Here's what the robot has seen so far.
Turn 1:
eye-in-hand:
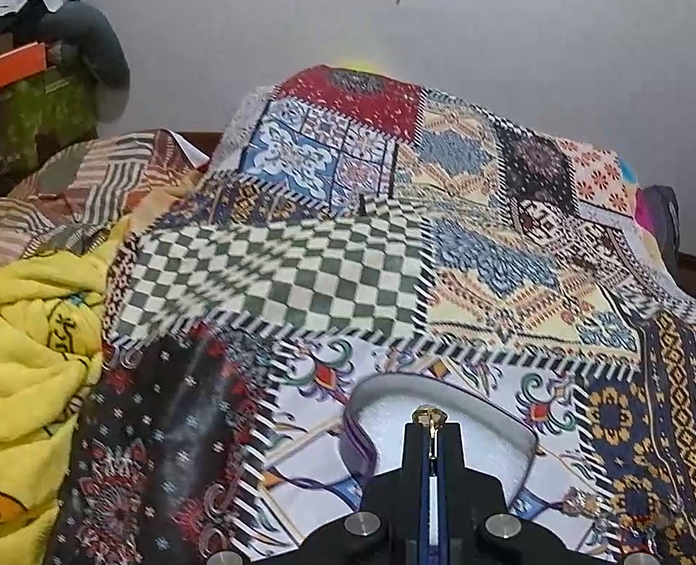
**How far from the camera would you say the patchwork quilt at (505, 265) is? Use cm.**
approx. 34.0 centimeters

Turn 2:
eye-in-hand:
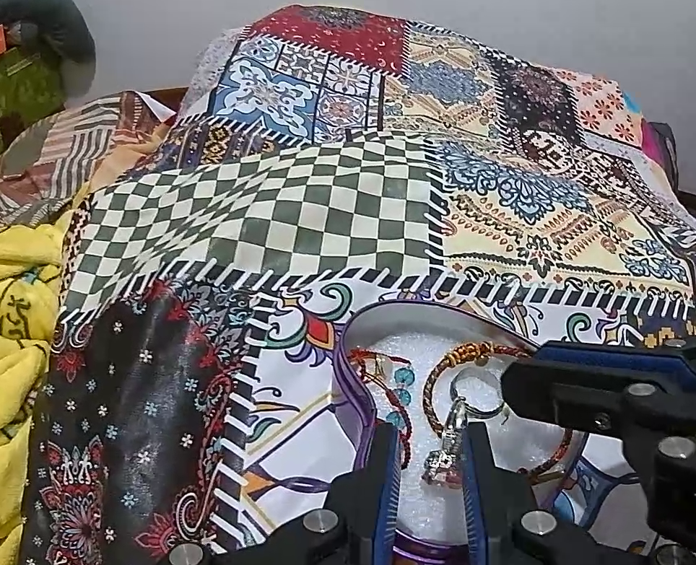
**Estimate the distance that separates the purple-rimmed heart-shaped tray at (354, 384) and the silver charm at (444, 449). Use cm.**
approx. 3.9 centimeters

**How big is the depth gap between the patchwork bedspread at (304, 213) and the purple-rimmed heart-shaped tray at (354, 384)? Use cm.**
approx. 8.3 centimeters

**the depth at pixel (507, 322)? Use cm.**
approx. 21.6 centimeters

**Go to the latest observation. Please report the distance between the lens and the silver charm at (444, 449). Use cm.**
approx. 13.9 centimeters

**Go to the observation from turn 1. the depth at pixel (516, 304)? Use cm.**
approx. 31.0 centimeters

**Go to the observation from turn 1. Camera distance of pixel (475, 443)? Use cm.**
approx. 21.0 centimeters

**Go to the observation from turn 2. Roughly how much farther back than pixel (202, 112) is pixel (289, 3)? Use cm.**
approx. 73.8 centimeters

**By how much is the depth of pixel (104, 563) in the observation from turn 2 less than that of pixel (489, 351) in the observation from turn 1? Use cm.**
14.4 centimeters

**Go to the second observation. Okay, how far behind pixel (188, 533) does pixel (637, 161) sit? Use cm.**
approx. 44.6 centimeters

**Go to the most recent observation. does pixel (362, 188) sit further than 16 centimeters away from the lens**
yes

